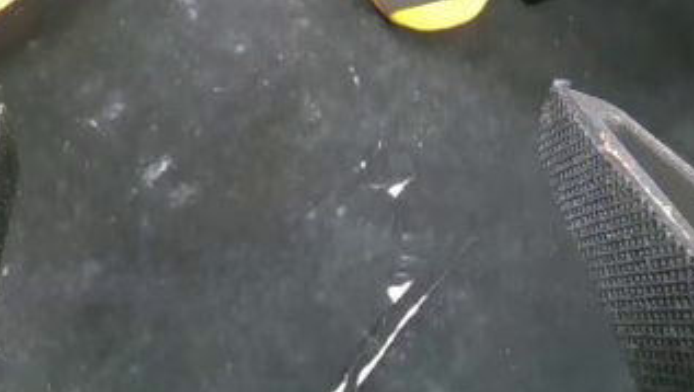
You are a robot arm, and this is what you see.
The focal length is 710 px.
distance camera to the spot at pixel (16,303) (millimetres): 261
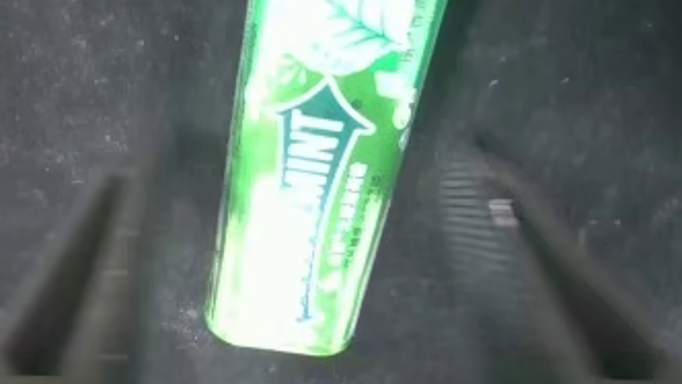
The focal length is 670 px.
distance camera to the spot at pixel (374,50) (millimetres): 101
